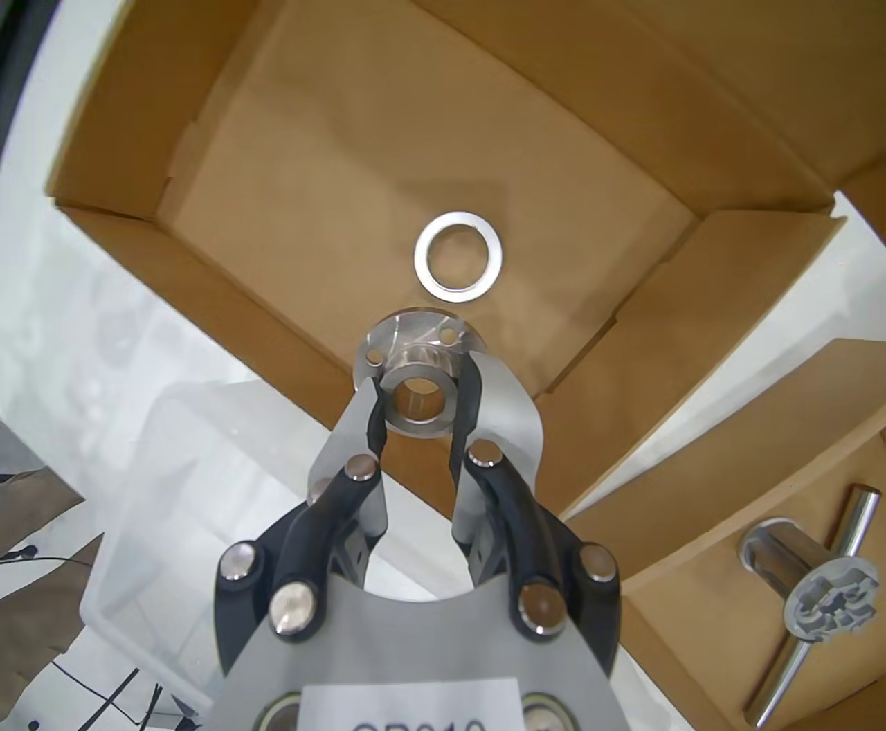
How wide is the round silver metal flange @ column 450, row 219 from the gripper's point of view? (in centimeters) ~5.2 centimeters.
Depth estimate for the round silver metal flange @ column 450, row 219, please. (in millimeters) ~193 millimeters.
